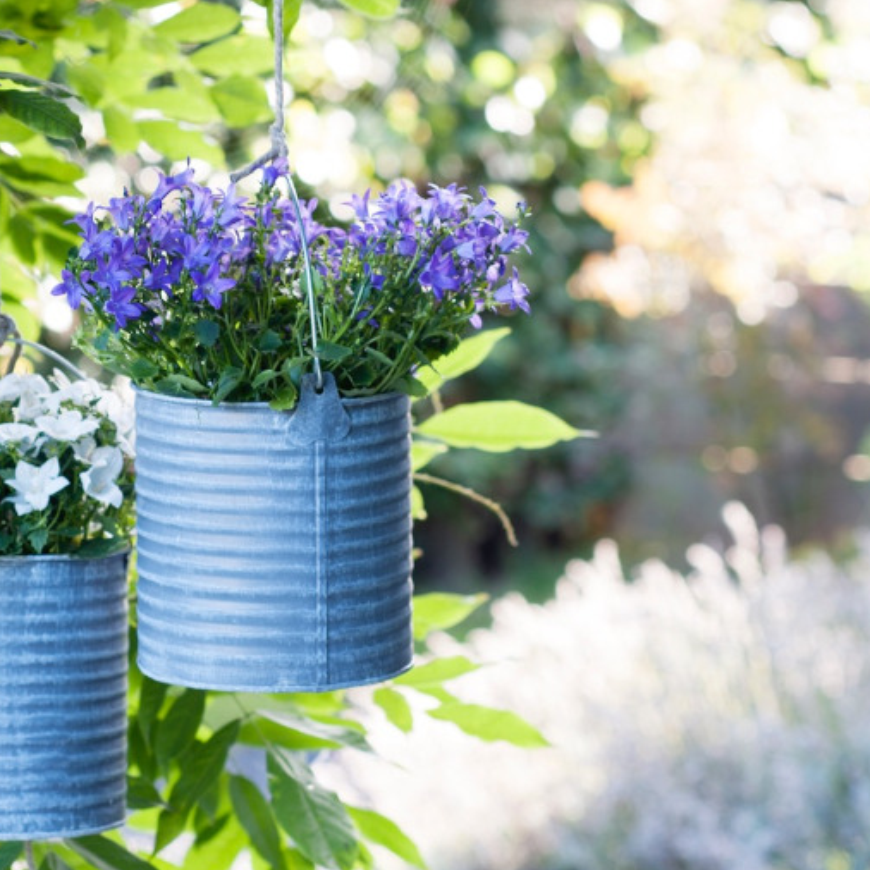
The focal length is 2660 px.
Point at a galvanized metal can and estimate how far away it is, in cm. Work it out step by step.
Location: (274, 542)
Opposite edges: (270, 690), (274, 411)
Apparent size = √((274 - 270)² + (690 - 411)²) = 279 px
Real size ≈ 12.2 cm
Depth = focal length · real size / apparent size = 2660 · 12.2 / 279 = 116.3 cm
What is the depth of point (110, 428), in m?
1.27
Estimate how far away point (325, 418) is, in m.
1.15
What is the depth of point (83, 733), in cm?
123.2
